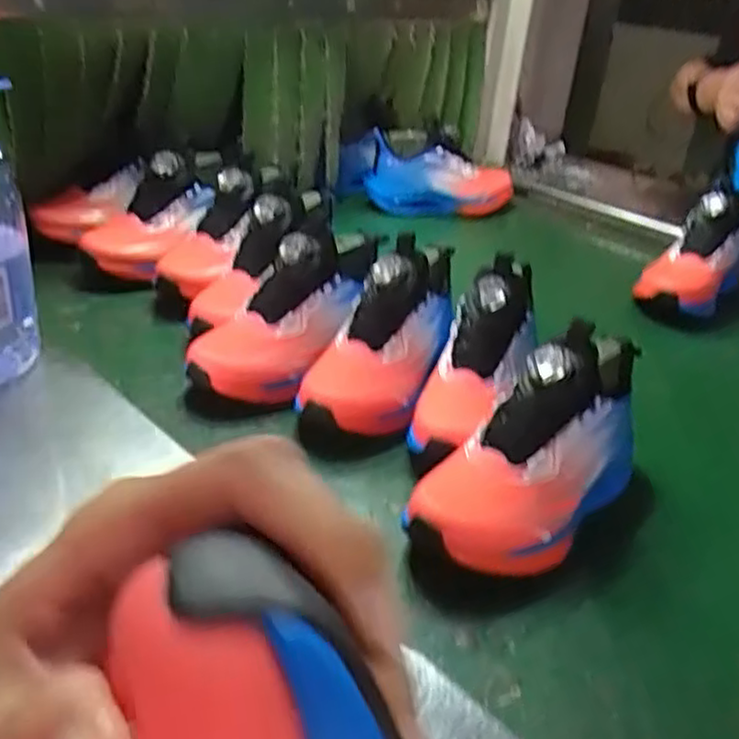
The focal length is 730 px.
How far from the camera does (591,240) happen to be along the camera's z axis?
107.0cm

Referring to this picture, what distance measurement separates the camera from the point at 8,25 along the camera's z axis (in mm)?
671

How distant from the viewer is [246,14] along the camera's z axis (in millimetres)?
847

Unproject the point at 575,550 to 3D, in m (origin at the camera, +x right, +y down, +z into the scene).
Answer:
(0.136, 0.120, 0.485)

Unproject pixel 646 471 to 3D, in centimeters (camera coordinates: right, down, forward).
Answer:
(22.1, 8.1, 58.4)

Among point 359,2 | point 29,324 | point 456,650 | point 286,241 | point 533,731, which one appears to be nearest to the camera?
point 533,731

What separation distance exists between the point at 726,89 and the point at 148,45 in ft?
2.842

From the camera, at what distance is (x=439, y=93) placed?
114.4 centimetres

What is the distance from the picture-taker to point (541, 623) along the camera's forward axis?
1.437ft

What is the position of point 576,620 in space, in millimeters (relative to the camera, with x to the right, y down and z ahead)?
(124, 150, 440)

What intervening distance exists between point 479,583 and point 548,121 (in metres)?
1.097

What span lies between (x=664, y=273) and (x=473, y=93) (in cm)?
51.5

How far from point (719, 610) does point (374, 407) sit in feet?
0.918

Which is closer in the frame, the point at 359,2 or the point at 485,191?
the point at 359,2

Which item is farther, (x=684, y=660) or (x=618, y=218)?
(x=618, y=218)

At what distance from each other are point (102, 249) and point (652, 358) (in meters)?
0.581

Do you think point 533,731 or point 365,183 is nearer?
point 533,731

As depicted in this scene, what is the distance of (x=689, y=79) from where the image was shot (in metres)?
1.283

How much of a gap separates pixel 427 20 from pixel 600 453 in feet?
2.547

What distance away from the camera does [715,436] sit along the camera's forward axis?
680 mm

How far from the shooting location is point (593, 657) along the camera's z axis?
0.418 metres

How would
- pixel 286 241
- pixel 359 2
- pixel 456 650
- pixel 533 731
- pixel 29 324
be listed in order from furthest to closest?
pixel 359 2 > pixel 286 241 > pixel 29 324 > pixel 456 650 > pixel 533 731

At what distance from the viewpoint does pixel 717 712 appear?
39.5 cm
